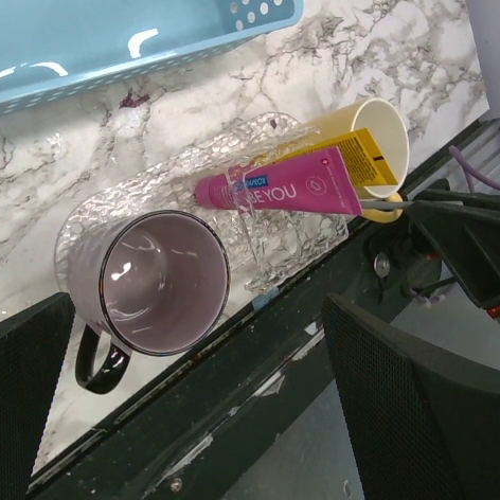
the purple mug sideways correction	4.5 cm left
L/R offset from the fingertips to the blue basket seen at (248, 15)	3.5 cm right
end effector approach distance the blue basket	29.7 cm
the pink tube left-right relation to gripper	right
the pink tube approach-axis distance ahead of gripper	11.8 cm
